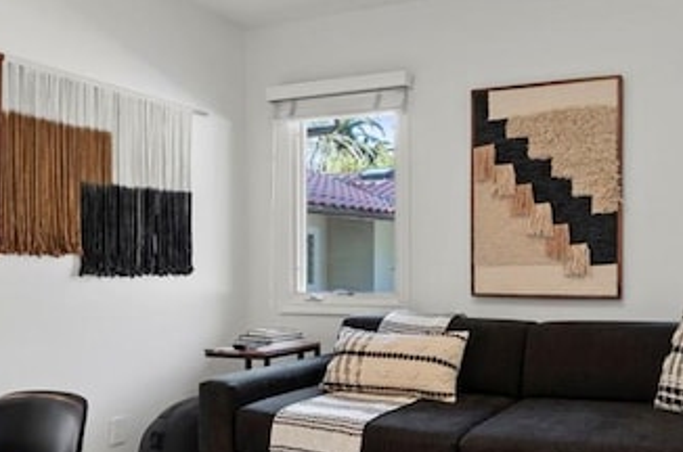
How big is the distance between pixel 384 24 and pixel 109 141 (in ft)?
5.41

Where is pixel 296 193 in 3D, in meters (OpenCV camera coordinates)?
(-0.27, -0.19, 4.73)

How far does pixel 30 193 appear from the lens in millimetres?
3403

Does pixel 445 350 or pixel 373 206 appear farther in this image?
pixel 373 206

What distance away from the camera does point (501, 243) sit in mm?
3995

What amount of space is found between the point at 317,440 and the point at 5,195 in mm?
1632

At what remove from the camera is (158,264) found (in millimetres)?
4098

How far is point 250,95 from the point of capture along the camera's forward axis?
15.9ft

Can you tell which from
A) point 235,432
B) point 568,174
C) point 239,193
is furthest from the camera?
point 239,193

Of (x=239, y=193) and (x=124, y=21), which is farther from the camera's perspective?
(x=239, y=193)

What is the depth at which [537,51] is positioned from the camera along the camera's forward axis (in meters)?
3.98

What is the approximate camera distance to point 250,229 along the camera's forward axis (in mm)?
4815

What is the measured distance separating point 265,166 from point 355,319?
1.27m

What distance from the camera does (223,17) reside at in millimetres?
4651

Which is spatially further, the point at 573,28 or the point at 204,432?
the point at 573,28

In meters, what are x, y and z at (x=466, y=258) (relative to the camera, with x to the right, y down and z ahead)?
(0.67, 0.17, 4.13)

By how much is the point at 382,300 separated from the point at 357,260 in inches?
12.6

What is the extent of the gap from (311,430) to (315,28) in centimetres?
257

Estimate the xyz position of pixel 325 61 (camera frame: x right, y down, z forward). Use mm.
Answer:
(-87, -962, 4601)

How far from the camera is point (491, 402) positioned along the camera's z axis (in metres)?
3.27

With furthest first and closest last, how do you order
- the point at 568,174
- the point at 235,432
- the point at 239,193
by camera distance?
the point at 239,193 > the point at 568,174 > the point at 235,432

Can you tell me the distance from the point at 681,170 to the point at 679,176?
0.10 feet

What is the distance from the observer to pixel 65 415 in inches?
68.6
